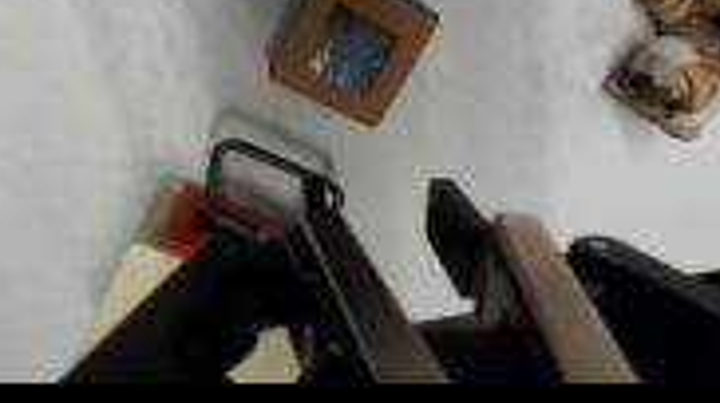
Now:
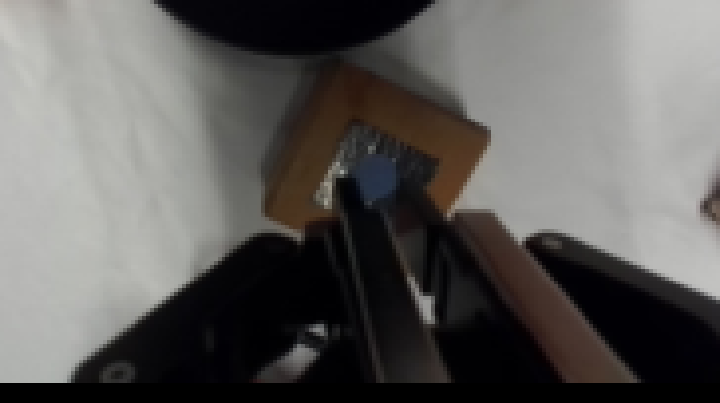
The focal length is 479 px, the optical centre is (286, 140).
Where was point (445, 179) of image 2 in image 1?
[404, 52]
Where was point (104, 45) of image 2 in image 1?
out of view
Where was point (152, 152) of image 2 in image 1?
[182, 34]
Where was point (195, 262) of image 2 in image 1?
[215, 125]
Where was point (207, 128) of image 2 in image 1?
[225, 15]
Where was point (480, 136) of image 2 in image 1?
[432, 19]
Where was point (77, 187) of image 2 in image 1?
[123, 61]
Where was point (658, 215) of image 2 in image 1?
[568, 91]
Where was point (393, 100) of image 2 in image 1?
out of view
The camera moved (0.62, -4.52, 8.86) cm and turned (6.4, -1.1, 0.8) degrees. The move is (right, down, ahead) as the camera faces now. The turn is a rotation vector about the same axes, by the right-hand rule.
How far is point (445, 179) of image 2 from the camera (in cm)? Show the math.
In image 1: (404, 52)
Lens distortion: small
Corrected for the turn = (404, 52) rotated by (-6.4, 1.1, -0.8) degrees = (411, 104)
Disparity in y = 104 − 179 = -75 px
Pixels from centre = 104 − 140 = -36 px
Depth = (focal length × move down − pixels from centre × move ahead) ÷ disparity = (479 × (-4.52) − (-36) × 8.86) ÷ (-75) = (-2165.08 − (-318.96)) ÷ (-75) = -1846.12 ÷ (-75) = 24.6 cm
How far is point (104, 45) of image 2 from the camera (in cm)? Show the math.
In image 1: out of view, so can't triangulate
Depth by eye ≈ 26.6 cm
